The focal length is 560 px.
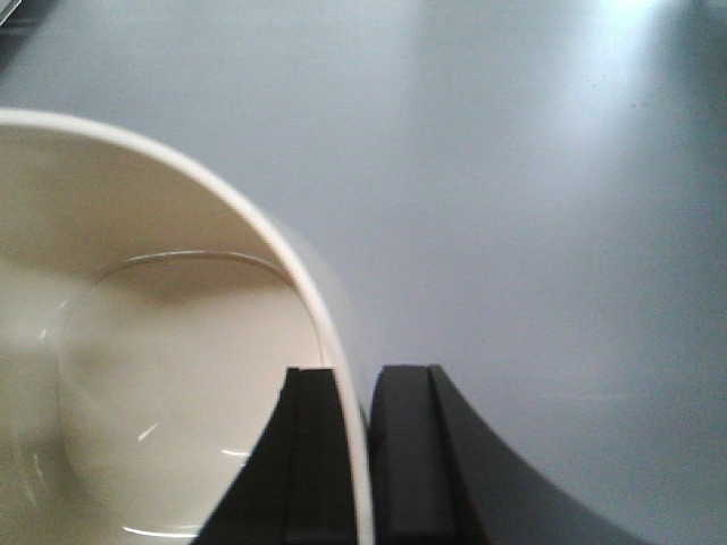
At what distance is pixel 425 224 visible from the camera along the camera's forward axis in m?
1.402

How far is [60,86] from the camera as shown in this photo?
6.172 ft

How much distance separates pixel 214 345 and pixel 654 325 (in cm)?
124.0

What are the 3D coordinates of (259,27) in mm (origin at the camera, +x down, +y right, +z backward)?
(-806, -367, -2009)

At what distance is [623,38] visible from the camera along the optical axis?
5.860 feet

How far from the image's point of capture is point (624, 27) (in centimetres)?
181.8

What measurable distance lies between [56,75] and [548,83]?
63.42 inches

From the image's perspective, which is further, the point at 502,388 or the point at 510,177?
the point at 510,177

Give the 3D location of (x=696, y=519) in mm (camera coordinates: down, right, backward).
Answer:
(466, 585, -989)

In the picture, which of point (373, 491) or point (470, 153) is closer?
point (373, 491)

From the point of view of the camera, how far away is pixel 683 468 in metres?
1.039

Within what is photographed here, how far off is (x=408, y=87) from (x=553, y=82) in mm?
431

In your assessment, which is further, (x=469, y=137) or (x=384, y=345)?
(x=469, y=137)

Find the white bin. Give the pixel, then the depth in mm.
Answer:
(148,341), 163 mm

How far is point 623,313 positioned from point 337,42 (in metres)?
1.266

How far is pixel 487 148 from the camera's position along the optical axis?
1548mm

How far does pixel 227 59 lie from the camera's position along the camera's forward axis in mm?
1901

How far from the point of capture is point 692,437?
42.09 inches
